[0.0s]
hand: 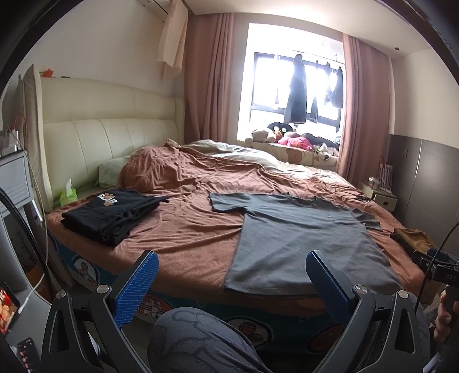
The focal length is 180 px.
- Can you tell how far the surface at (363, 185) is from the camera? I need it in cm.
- 177 centimeters.
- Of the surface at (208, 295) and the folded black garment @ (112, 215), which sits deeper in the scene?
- The folded black garment @ (112, 215).
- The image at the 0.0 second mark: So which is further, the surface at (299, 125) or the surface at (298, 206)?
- The surface at (299, 125).
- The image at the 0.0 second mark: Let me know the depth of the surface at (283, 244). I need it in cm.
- 56 centimeters.
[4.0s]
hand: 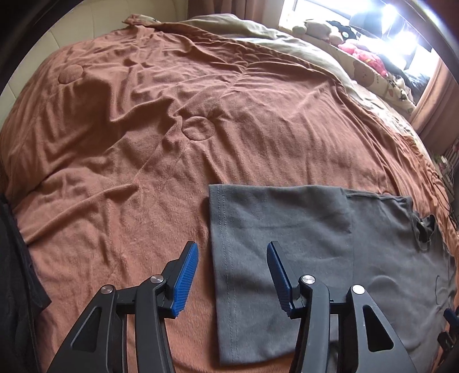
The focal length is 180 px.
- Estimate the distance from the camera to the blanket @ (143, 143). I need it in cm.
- 25 centimeters.
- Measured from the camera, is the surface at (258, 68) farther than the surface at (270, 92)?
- Yes.
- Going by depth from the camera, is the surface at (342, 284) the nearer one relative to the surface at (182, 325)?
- No.
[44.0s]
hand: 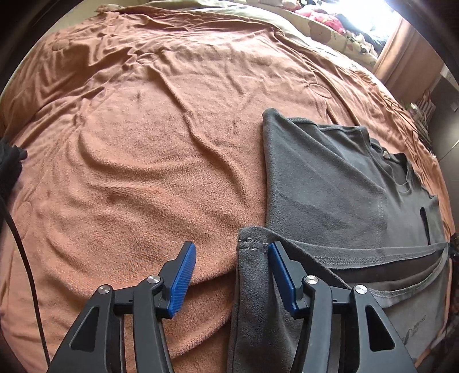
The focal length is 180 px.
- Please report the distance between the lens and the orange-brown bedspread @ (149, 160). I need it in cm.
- 18 centimeters.
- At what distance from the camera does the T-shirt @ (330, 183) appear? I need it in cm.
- 19 centimeters.
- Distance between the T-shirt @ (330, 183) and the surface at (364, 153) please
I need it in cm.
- 14 centimeters.
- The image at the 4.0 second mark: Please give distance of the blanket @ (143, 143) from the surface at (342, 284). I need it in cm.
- 36 centimeters.
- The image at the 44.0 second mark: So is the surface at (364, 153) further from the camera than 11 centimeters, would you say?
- Yes.
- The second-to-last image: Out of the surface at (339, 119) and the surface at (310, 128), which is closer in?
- The surface at (310, 128).
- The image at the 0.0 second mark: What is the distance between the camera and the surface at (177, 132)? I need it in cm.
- 209 centimeters.
